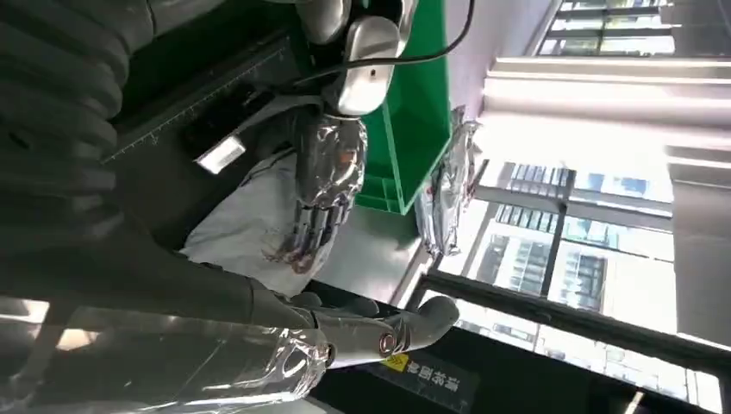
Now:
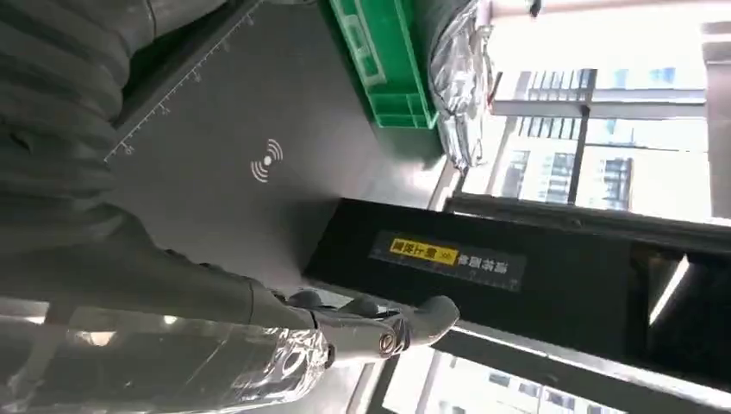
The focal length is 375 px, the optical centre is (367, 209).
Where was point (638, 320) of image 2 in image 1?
out of view
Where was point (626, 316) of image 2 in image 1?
out of view
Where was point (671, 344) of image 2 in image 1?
out of view
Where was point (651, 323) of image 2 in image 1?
out of view
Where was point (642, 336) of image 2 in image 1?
out of view
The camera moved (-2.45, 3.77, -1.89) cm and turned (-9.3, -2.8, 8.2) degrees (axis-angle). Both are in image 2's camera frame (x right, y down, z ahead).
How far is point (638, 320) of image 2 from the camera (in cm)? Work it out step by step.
In image 1: out of view, so can't triangulate
Estimated depth ~ 36.8 cm
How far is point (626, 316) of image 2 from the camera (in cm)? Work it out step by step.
In image 1: out of view, so can't triangulate
Estimated depth ~ 37.3 cm
